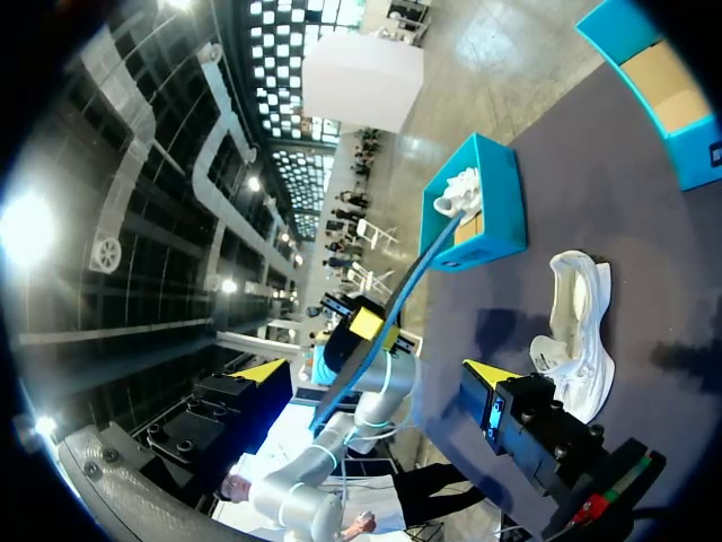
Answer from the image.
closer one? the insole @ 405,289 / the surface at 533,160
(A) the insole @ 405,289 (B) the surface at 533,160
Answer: (A)
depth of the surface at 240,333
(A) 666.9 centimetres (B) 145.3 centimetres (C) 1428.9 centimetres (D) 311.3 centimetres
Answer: (A)
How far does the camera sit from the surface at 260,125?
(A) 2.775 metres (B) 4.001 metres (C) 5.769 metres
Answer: (C)
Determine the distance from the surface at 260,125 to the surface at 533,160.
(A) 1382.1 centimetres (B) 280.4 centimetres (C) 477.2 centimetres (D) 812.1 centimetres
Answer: (D)
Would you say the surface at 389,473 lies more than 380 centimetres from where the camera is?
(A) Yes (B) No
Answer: (B)
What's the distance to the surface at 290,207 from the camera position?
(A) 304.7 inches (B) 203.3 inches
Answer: (A)
